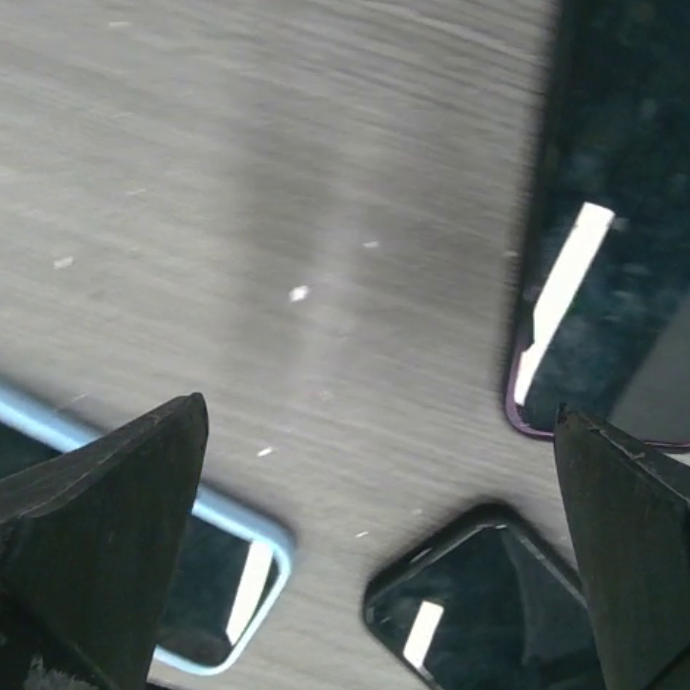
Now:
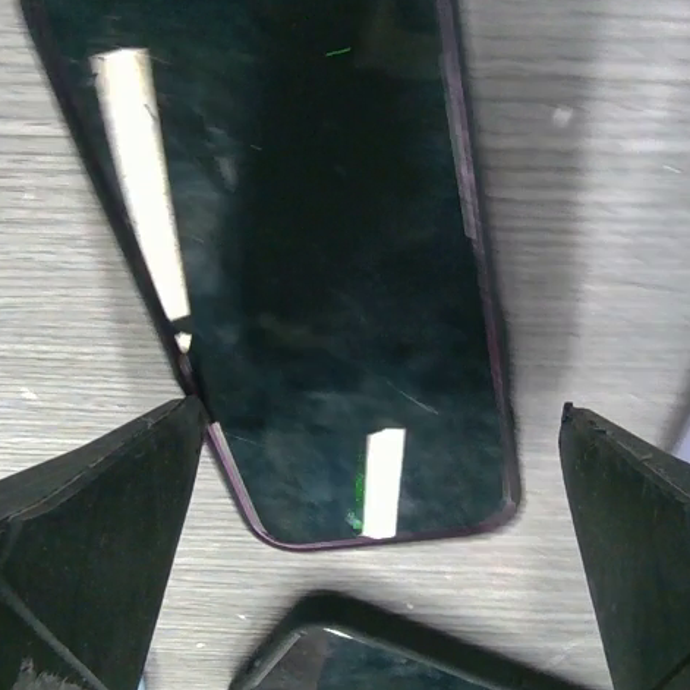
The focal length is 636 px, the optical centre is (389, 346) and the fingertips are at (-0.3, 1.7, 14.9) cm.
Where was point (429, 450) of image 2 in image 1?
[674, 369]
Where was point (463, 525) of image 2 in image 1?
[677, 438]
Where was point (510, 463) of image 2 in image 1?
out of view
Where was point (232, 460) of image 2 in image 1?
[525, 336]
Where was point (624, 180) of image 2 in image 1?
out of view
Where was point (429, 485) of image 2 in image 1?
[665, 395]
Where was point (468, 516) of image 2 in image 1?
[683, 430]
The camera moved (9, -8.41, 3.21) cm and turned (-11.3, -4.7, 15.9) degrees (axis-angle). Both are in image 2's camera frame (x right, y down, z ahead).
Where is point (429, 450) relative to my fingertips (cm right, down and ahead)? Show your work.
In image 1: (674, 369)
Lens distortion: small
Corrected for the turn = (674, 369) rotated by (11.3, 4.7, -15.9) degrees = (724, 150)
Disparity in y = 150 - 450 = -300 px
Pixels from centre = 150 - 346 = -196 px
Depth = (focal length * move down - pixels from centre * move ahead) / disparity = (636 * (-8.41) - (-196) * 3.21) / (-300) = (-5348.76 - (-629.16)) / (-300) = -4719.6 / (-300) = 15.7 cm
Right of the camera = (x - centre x) * depth / focal length = (429 - 389) * 15.7 / 636 = 1.0 cm
Down from the camera = (y - centre y) * depth / focal length = (450 - 346) * 15.7 / 636 = 2.6 cm
Offset = (right, down, depth) - fingertips = (1.0, 2.6, 15.7) - (-0.3, 1.7, 14.9) = (1.3, 0.9, 0.8) cm
Would closing now pinch that exact spot? maybe
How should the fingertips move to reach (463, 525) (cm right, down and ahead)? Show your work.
In image 1: (677, 438)
Lens distortion: small
Corrected for the turn = (677, 438) rotated by (11.3, 4.7, -15.9) degrees = (740, 221)
Disparity in y = 221 - 525 = -304 px
Pixels from centre = 221 - 346 = -125 px
Depth = (focal length * move down - pixels from centre * move ahead) / disparity = (636 * (-8.41) - (-125) * 3.21) / (-304) = (-5348.76 - (-401.25)) / (-304) = -4947.51 / (-304) = 16.3 cm
Right of the camera = (x - centre x) * depth / focal length = (463 - 389) * 16.3 / 636 = 1.9 cm
Down from the camera = (y - centre y) * depth / focal length = (525 - 346) * 16.3 / 636 = 4.6 cm
Offset = (right, down, depth) - fingertips = (1.9, 4.6, 16.3) - (-0.3, 1.7, 14.9) = (2.2, 2.9, 1.4) cm
Would closing now pinch that exact spot? no
